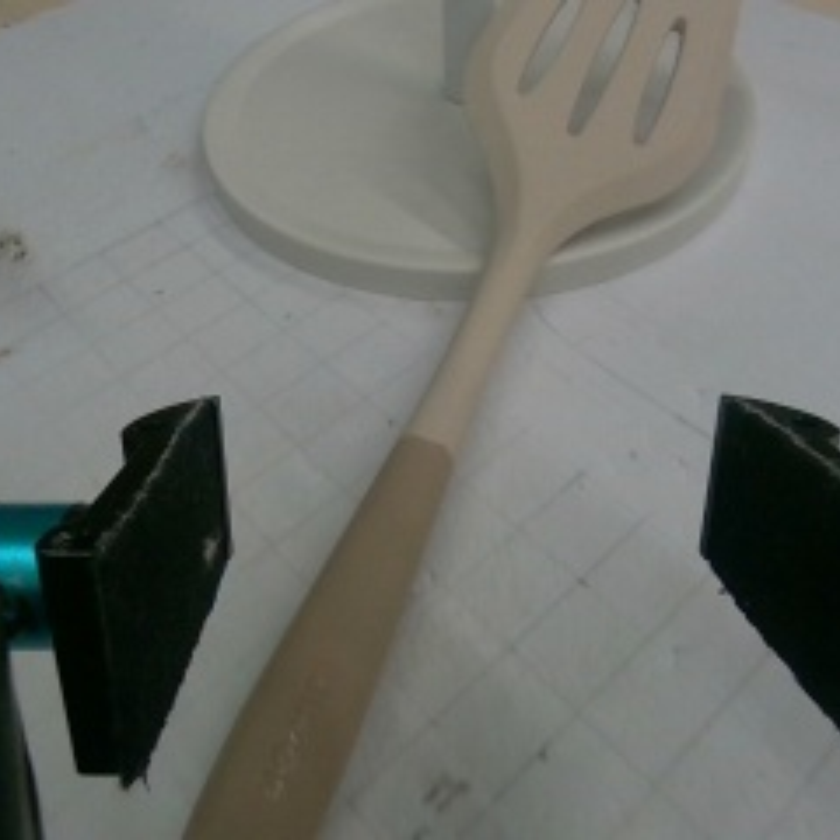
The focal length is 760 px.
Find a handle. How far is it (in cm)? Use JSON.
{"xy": [288, 747], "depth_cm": 14.5}
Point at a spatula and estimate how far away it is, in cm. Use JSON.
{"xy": [593, 152], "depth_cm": 23.0}
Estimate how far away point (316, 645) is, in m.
0.15
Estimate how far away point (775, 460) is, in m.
0.09
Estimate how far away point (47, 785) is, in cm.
16.0
